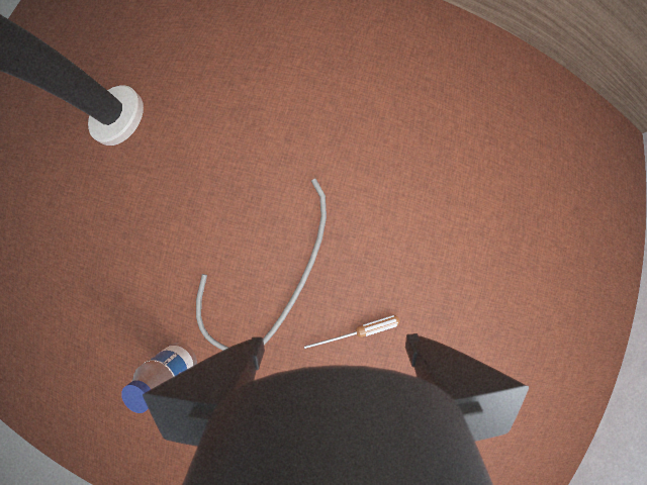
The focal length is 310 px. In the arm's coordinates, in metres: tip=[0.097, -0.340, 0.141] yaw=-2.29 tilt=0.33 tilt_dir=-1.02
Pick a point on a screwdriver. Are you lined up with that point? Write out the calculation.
Screwdriver: at (367, 328)
Where the gripper would land: (314, 289)
Offset right in the image: about 0.062 m
Offset up in the image: about -0.048 m
Image right, in the arm's axes = (cos(yaw), sin(yaw)) = (cos(-2.29), sin(-2.29)) = (-0.659, -0.752)
Image up, in the arm's axes = (-sin(yaw), cos(yaw)) = (0.752, -0.659)
Move = offset right * image right + offset up * image up = 0.062 * (-0.659, -0.752) + (-0.048) * (0.752, -0.659) = (-0.077, -0.015) m
Target = tip + move = (0.097, -0.340) + (-0.077, -0.015) = (0.020, -0.355) m
Length of the move = sqrt((-0.077)^2 + (-0.015)^2) = 0.078 m
Lined up (within 0.02 m)? 0.078 >= 0.02, so no
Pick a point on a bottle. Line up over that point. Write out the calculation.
Bottle: at (157, 374)
Where the gripper would land: (314, 289)
Offset right in the image: about -0.164 m
Offset up in the image: about -0.076 m
Image right, in the arm's axes = (cos(yaw), sin(yaw)) = (cos(-2.29), sin(-2.29)) = (-0.659, -0.752)
Image up, in the arm's axes = (-sin(yaw), cos(yaw)) = (0.752, -0.659)
Move = offset right * image right + offset up * image up = -0.164 * (-0.659, -0.752) + (-0.076) * (0.752, -0.659) = (0.051, 0.173) m
Target = tip + move = (0.097, -0.340) + (0.051, 0.173) = (0.148, -0.167) m
Length of the move = sqrt(0.051^2 + 0.173^2) = 0.180 m
Lined up before moving (within 0.02 m)? 0.180 >= 0.02, so no
